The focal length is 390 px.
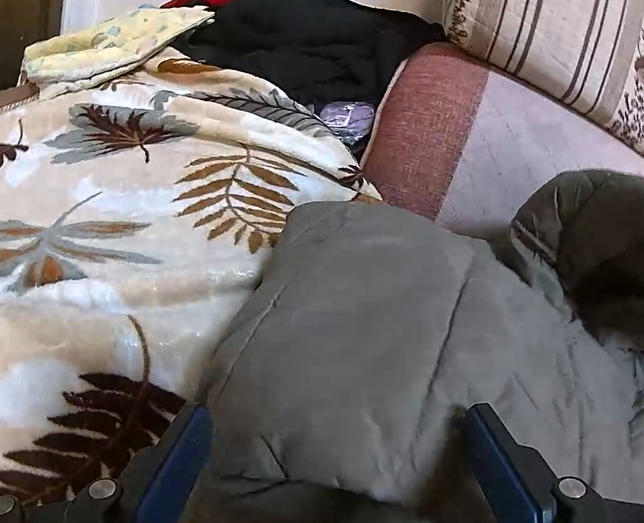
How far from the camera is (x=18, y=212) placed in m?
0.253

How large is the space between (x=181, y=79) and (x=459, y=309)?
45.2 cm

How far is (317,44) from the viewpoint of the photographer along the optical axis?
0.492 m

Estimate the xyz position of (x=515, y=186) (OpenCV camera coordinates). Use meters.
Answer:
(0.215, -0.090, 0.394)

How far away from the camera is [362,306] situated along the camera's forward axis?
0.559 ft

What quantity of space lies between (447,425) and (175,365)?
141 mm

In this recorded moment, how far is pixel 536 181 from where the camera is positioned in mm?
385

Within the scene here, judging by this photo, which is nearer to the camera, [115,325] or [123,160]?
[115,325]

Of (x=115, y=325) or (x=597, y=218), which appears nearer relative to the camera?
(x=115, y=325)

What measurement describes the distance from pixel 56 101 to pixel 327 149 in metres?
0.359

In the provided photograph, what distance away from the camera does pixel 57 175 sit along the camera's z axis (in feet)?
0.981

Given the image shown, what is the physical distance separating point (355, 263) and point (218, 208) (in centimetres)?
16.5

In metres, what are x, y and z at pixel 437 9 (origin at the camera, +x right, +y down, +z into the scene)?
(0.190, -0.442, 0.546)

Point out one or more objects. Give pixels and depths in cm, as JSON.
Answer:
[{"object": "leaf-print blanket", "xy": [45, 262], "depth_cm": 22.2}, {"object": "olive fur-trimmed hood", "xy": [638, 256], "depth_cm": 24.2}, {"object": "grey puffer jacket", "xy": [373, 363], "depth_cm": 14.3}]

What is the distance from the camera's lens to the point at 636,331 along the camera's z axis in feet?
0.973

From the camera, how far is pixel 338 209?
0.834 ft

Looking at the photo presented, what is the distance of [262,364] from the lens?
0.151m

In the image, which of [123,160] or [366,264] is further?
[123,160]
